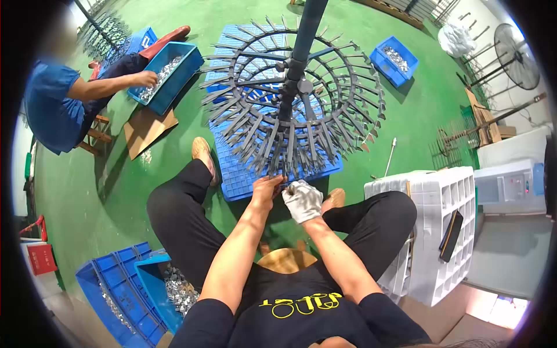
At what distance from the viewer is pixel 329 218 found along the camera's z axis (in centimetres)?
62.0

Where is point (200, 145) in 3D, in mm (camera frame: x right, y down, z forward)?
(-385, -137, 736)

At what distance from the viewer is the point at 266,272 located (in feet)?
1.336

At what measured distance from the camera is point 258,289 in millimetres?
346

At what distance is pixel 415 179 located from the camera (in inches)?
19.23

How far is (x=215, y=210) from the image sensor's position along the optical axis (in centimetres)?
74.1

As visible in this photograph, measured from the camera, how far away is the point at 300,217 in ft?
1.487

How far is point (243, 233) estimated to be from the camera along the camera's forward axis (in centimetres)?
37.3

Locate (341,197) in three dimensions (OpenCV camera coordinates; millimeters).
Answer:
(251, 99, 781)

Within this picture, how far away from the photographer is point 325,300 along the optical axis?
0.233 m

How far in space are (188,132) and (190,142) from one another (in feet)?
0.219

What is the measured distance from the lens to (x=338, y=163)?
26.08 inches

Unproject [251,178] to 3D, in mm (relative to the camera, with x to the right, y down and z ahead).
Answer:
(-125, 10, 632)
